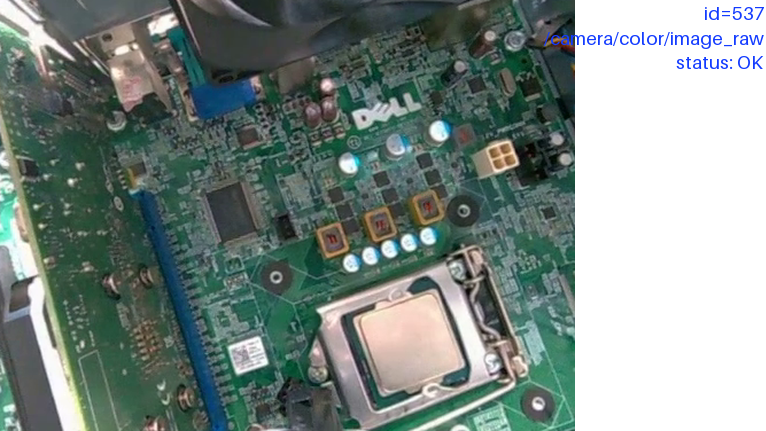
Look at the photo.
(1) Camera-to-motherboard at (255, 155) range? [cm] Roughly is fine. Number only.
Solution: 18
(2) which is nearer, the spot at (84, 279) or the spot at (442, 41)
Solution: spot at (84, 279)
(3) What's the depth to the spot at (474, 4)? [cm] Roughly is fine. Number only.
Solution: 16
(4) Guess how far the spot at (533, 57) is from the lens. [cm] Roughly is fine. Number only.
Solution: 18
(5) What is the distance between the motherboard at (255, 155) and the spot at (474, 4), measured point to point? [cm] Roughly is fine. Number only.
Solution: 9
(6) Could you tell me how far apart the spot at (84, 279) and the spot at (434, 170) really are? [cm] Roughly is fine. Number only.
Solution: 13
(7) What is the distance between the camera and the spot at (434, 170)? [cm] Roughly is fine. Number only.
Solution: 18
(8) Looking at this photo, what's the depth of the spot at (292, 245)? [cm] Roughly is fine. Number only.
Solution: 18
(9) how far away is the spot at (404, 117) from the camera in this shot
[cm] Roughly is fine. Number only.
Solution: 18
